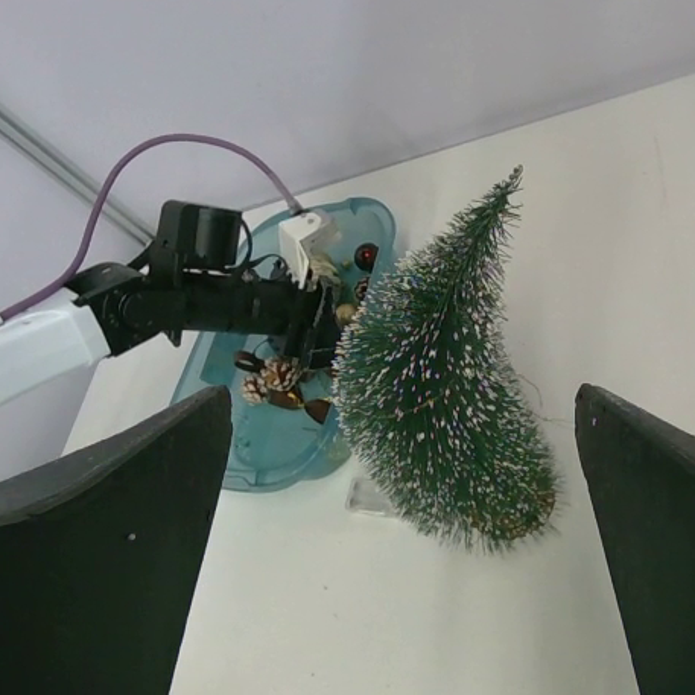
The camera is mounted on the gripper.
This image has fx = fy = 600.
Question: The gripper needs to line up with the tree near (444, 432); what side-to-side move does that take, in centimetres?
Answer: About 1.9 cm to the right, I think.

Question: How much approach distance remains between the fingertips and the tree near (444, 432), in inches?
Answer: The tree near (444, 432): 2.2 in.

